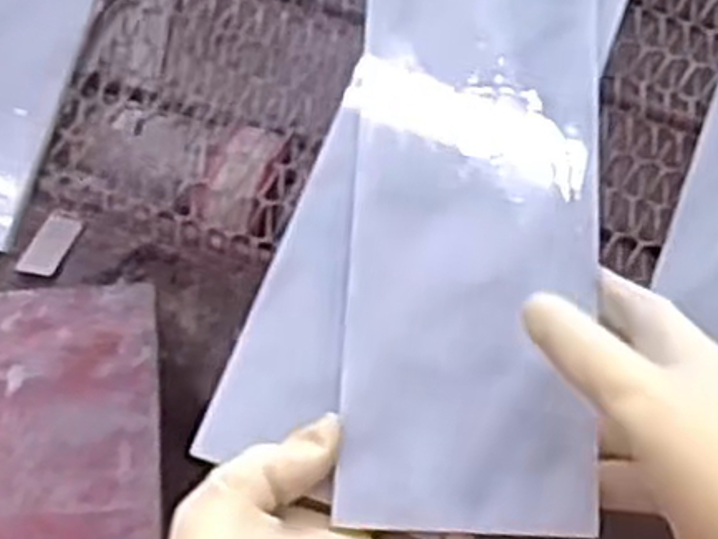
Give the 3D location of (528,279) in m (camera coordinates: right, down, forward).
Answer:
(0.072, 0.004, 0.487)

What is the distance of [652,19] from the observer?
1.866 feet

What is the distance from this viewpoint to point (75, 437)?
1173mm

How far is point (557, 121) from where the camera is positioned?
51.5cm

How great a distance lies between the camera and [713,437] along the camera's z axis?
39.4cm

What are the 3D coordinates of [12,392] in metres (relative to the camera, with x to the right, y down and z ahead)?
(-0.330, 0.117, 1.173)

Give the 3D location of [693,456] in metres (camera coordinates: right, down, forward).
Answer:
(0.115, 0.064, 0.392)

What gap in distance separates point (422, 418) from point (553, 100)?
0.513 feet

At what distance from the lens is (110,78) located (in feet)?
1.912

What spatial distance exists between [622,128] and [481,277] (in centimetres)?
12.6

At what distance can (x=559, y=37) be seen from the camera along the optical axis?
529mm

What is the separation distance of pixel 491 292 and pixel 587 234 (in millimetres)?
50

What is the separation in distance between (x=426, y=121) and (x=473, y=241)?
0.195 feet

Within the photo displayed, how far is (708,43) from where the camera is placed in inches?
22.25

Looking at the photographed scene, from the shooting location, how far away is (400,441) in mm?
472

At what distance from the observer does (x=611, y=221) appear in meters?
0.552
